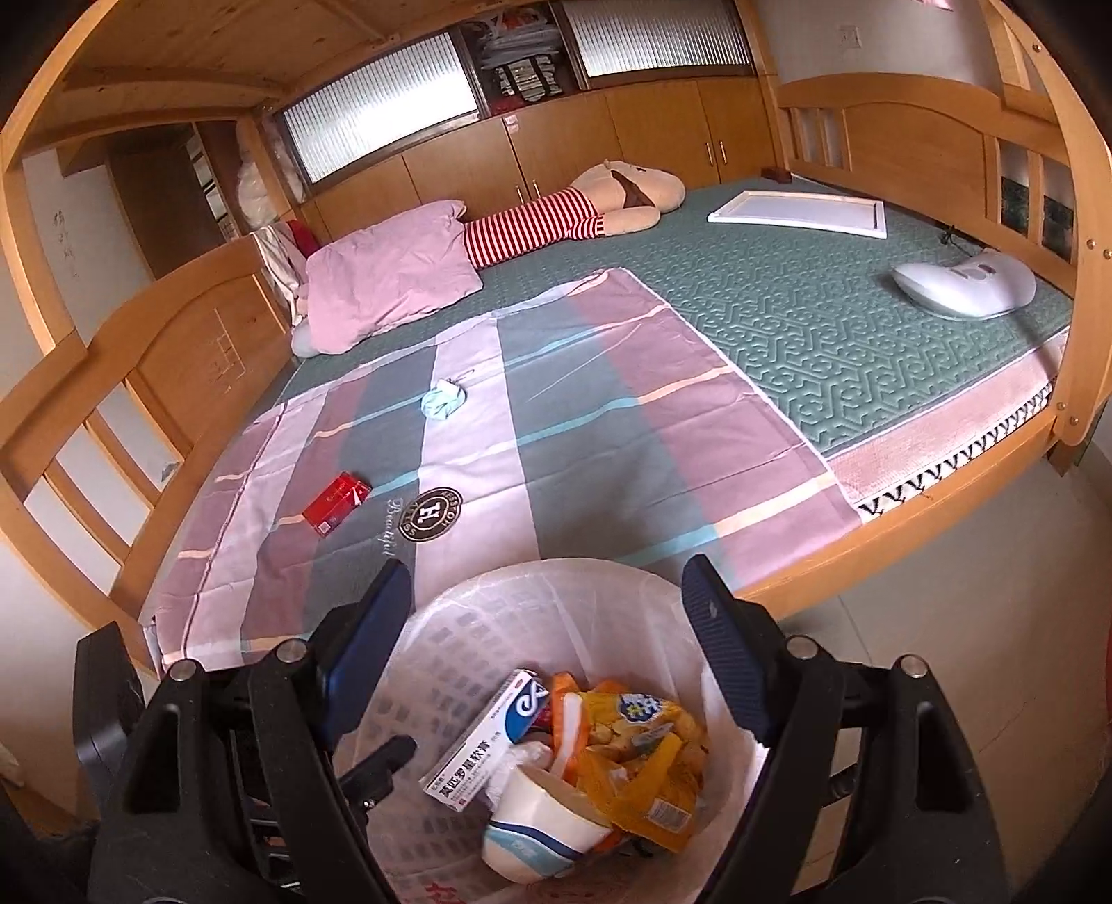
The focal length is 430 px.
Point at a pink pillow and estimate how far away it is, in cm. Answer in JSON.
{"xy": [393, 279], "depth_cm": 101.9}
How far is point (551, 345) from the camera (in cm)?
67.5
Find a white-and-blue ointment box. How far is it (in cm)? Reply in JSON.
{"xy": [487, 741], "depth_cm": 28.1}
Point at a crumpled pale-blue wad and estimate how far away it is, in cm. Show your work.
Position in the image: (443, 400)
Edge pixels: (425, 417), (458, 384)
Size in pixels = sqrt((458 - 425)^2 + (417 - 384)^2) = 47 px
True size: about 6.7 cm
Depth = focal length * true size / size in pixels = 430 * 6.7 / 47 = 61.3 cm
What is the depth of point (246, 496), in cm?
63.9
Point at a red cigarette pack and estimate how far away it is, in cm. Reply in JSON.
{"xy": [336, 501], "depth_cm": 50.9}
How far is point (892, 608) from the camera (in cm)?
50.3
